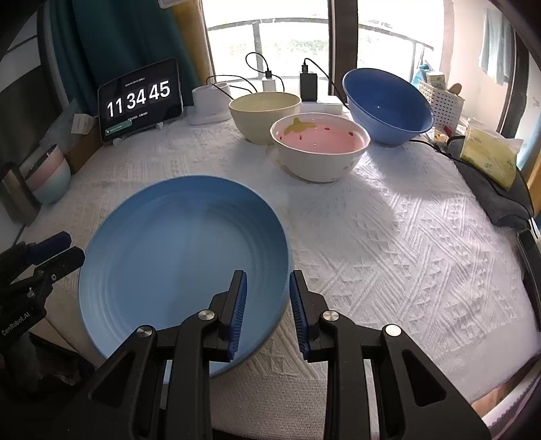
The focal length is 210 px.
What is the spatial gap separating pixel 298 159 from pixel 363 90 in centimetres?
23.5

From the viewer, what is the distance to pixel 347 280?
164 millimetres

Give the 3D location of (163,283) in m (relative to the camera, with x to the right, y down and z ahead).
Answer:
(-0.094, 0.056, 0.166)

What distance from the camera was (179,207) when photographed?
0.21 metres

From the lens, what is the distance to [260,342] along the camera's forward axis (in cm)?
10.9

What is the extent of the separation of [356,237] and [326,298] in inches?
2.79

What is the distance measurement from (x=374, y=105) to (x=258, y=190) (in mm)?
278

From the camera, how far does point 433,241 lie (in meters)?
0.17

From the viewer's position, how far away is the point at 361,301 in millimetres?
150

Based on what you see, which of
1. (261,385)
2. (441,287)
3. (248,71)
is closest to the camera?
(261,385)

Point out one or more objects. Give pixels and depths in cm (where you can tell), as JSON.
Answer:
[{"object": "yellow packet", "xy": [487, 156]}, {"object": "tilted blue bowl", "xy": [387, 105], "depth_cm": 29.6}, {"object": "cream bowl", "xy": [265, 117], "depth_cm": 26.5}]

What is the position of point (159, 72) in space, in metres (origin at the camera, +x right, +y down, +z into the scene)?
(-0.272, -0.374, 0.371)

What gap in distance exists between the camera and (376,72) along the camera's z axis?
0.27m

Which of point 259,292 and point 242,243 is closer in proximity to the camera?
point 259,292

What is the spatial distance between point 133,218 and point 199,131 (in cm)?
26.2

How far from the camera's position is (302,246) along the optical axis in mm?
191

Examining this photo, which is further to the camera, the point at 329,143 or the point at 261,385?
the point at 329,143

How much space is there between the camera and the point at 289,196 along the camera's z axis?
23.7cm
